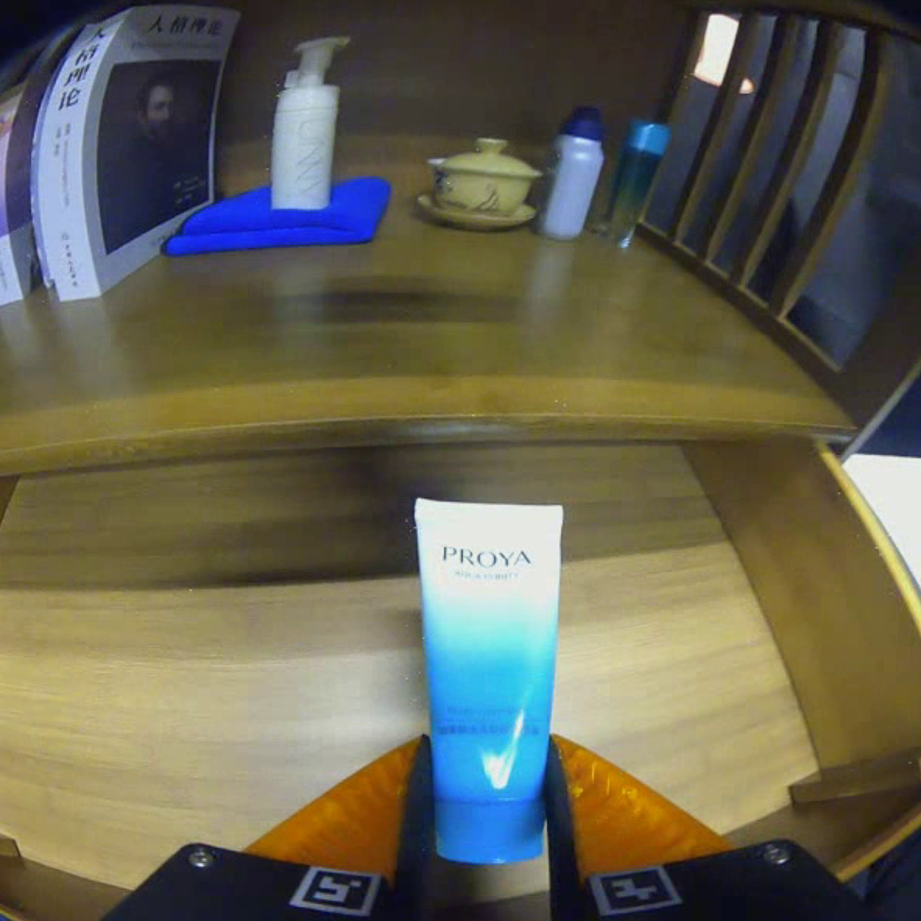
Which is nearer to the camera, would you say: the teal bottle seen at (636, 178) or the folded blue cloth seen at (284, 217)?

The folded blue cloth, I think.

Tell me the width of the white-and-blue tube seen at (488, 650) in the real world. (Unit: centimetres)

Just about 3.1 cm.

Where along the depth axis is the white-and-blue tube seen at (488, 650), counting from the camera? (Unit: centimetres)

12.0 cm or so.

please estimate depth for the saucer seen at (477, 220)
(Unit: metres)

That's 0.283 m.

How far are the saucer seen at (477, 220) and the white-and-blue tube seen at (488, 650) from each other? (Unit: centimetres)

Approximately 31.7 cm.

